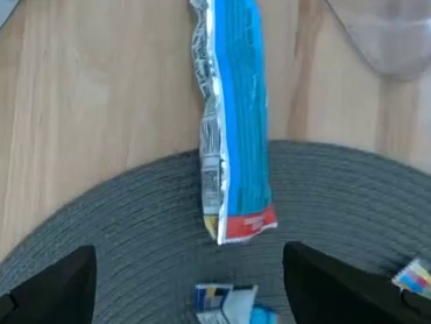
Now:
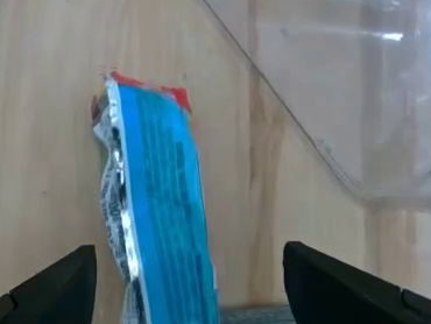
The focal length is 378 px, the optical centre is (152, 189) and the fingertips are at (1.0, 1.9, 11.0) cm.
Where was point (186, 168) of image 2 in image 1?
[253, 26]
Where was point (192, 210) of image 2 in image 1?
[255, 52]
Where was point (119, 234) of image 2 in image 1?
[204, 68]
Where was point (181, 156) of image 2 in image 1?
[249, 18]
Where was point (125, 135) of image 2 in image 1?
out of view
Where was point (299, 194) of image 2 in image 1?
[331, 64]
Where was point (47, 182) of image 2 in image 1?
[153, 37]
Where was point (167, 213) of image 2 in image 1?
[238, 52]
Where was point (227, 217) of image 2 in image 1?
[277, 76]
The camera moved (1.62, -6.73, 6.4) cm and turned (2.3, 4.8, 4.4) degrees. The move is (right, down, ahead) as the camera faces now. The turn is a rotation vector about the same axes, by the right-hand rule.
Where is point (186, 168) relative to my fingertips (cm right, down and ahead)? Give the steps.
In image 1: (253, 26)
Lens distortion: small
Corrected for the turn = (253, 26) rotated by (-2.3, -4.8, -4.4) degrees = (207, 40)
Parallax in y = 40 - 168 = -128 px
Pixels from centre = 40 - 189 = -149 px
Depth = (focal length * move down - pixels from centre * move ahead) / parallax = (378 * (-6.73) - (-149) * 6.4) / (-128) = (-2543.94 - (-953.6)) / (-128) = -1590.34 / (-128) = 12.4 cm
Right of the camera = (x - centre x) * depth / focal length = (186 - 152) * 12.4 / 378 = 1.1 cm
Down from the camera = (y - centre y) * depth / focal length = (168 - 189) * 12.4 / 378 = -0.7 cm
Offset = (right, down, depth) - fingertips = (1.1, -0.7, 12.4) - (1.0, 1.9, 11.0) = (0.1, -2.6, 1.4) cm
Would closing now pinch that exact spot? no
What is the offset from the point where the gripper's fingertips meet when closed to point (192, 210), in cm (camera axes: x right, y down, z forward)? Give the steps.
In image 1: (255, 52)
Lens distortion: small
Corrected for the turn = (255, 52) rotated by (-2.3, -4.8, -4.4) degrees = (211, 65)
Parallax in y = 65 - 210 = -145 px
Pixels from centre = 65 - 189 = -124 px
Depth = (focal length * move down - pixels from centre * move ahead) / parallax = (378 * (-6.73) - (-124) * 6.4) / (-145) = (-2543.94 - (-793.6)) / (-145) = -1750.34 / (-145) = 12.1 cm
Right of the camera = (x - centre x) * depth / focal length = (192 - 152) * 12.1 / 378 = 1.3 cm
Down from the camera = (y - centre y) * depth / focal length = (210 - 189) * 12.1 / 378 = 0.7 cm
Offset = (right, down, depth) - fingertips = (1.3, 0.7, 12.1) - (1.0, 1.9, 11.0) = (0.3, -1.2, 1.1) cm
Would closing now pinch that exact spot? maybe
